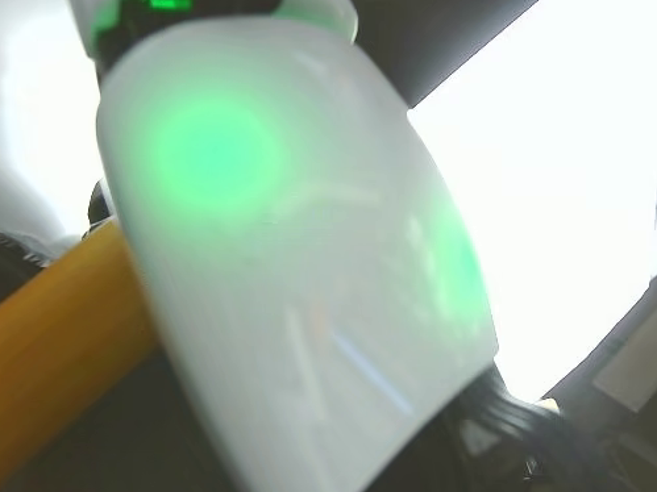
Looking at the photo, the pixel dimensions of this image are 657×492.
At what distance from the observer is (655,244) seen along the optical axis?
0.615 metres

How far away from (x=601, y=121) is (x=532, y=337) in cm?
29.7

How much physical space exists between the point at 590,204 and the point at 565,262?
81 millimetres

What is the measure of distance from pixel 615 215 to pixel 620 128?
12.6 centimetres

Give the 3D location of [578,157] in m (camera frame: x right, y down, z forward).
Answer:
(0.277, -0.099, 0.469)

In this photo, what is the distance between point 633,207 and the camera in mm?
554

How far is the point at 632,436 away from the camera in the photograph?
5.732ft

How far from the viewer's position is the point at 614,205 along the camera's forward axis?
53.6 cm

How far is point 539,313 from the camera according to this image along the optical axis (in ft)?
1.883

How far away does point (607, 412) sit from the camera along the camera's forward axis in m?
1.790

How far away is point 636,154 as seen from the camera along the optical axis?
0.505 m

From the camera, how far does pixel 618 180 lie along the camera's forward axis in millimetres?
515

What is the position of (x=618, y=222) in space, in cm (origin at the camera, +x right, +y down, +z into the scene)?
(38.5, -3.1, 55.6)

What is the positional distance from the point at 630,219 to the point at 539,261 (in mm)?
161

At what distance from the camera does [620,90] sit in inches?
17.49

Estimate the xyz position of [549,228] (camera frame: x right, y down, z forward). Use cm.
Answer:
(26.1, -2.1, 50.3)
